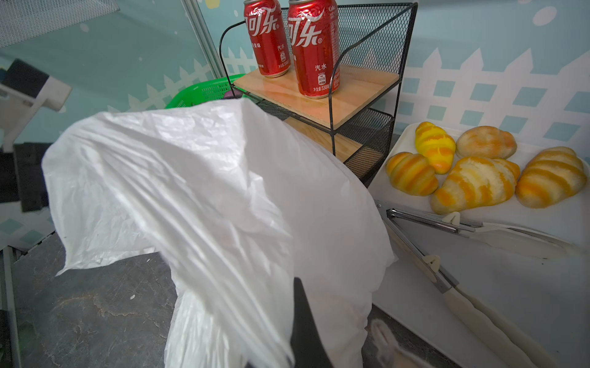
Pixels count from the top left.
Q: camera to the white tray @ (511, 287) distance pls
Report lengths in cm.
A: 25.0
Q: depth from camera for point (498, 291)
Report lengths in cm.
A: 25.0
Q: Between the white tray @ (511, 287) and point (482, 249), how far is it (cm)?
A: 4.6
Q: Need depth of point (87, 94) from the camera. Report lengths in cm.
A: 53.7
Q: What is the distance between the camera and point (379, 347) (cm)?
A: 24.3
Q: dist point (411, 320) to point (89, 295) (cm)?
A: 52.4
